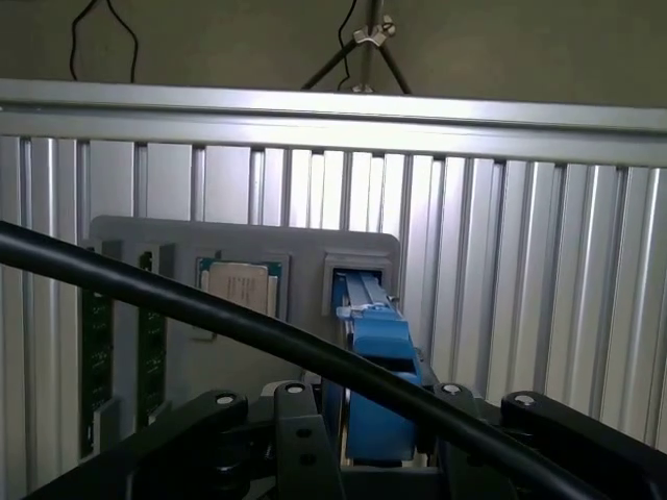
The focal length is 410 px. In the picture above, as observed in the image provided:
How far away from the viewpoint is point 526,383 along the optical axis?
0.277 meters

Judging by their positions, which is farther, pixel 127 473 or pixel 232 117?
pixel 232 117

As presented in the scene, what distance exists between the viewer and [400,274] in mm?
273

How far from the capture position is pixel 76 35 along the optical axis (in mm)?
1102

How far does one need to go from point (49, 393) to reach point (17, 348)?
0.039 meters

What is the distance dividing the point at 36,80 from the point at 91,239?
113mm

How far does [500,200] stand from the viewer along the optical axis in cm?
27.0

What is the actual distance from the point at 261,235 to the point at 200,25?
1.082 meters

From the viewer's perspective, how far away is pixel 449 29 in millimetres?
1124

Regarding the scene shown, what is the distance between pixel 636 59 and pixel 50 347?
4.807 feet

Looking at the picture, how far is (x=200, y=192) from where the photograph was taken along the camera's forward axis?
273mm

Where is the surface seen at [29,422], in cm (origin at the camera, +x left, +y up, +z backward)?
(21.6, -12.0, -28.9)

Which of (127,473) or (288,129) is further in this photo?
(288,129)

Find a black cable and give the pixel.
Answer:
(189, 302)

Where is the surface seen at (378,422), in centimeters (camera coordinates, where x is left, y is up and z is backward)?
(-1.2, -4.4, -10.8)

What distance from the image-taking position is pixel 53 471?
291 millimetres

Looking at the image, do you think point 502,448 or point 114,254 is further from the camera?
point 114,254

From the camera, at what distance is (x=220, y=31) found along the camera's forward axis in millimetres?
1102
